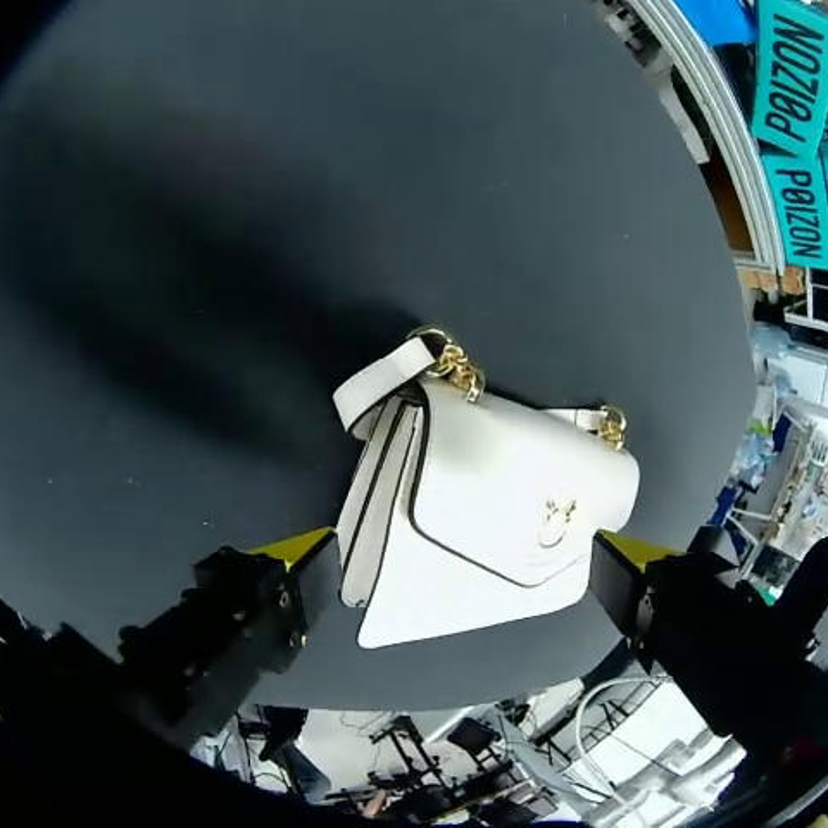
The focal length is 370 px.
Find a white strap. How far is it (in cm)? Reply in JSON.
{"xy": [356, 397], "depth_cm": 15.8}
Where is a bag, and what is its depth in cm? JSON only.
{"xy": [483, 495], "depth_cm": 17.2}
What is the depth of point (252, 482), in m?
0.164
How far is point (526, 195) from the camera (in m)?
0.198
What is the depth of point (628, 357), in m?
0.292
